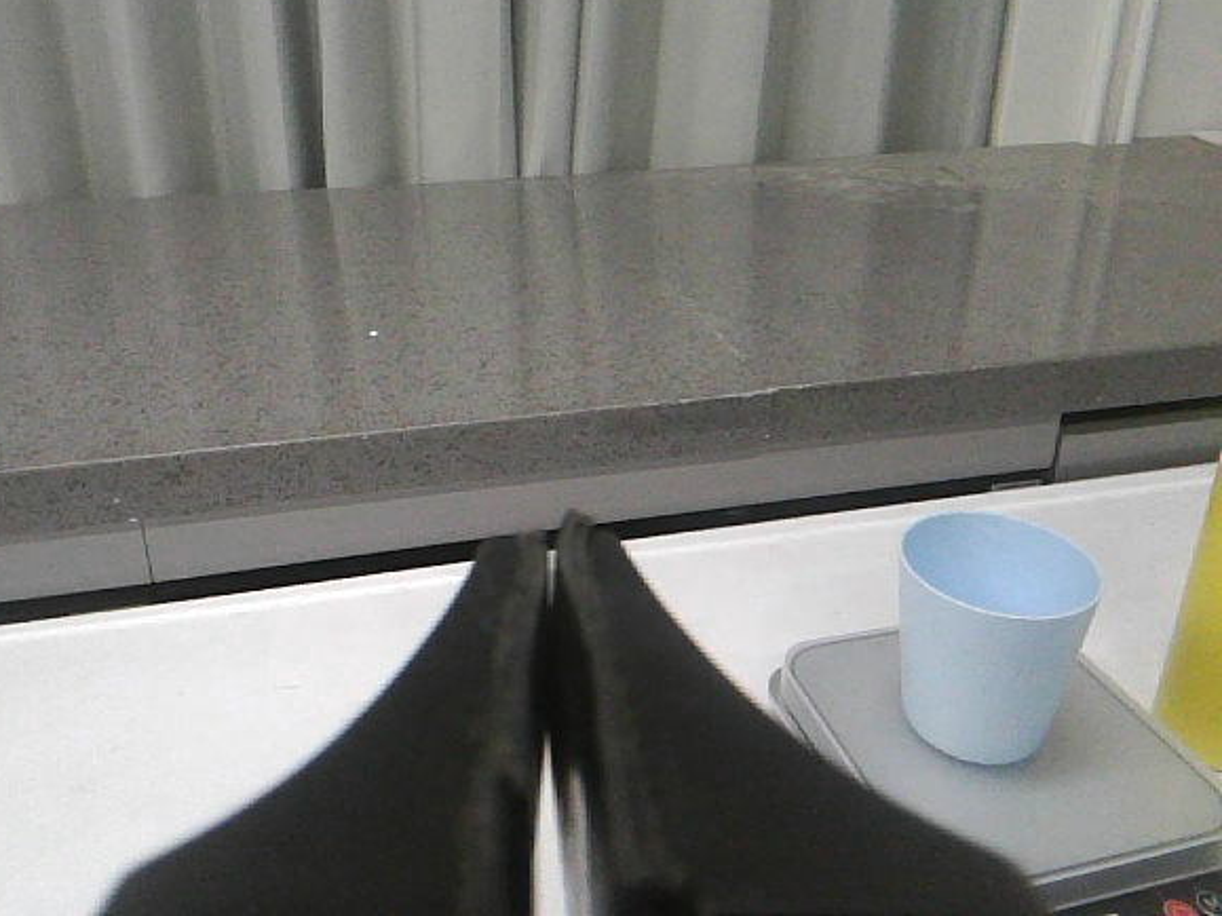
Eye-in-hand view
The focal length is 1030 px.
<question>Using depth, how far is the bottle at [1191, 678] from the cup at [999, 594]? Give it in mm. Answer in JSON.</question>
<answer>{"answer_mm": 109}</answer>
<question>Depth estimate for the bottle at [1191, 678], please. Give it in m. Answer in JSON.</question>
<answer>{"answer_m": 0.471}</answer>
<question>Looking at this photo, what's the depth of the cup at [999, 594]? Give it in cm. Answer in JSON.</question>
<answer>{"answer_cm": 44.8}</answer>
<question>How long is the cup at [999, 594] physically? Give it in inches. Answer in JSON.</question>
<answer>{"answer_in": 3.9}</answer>
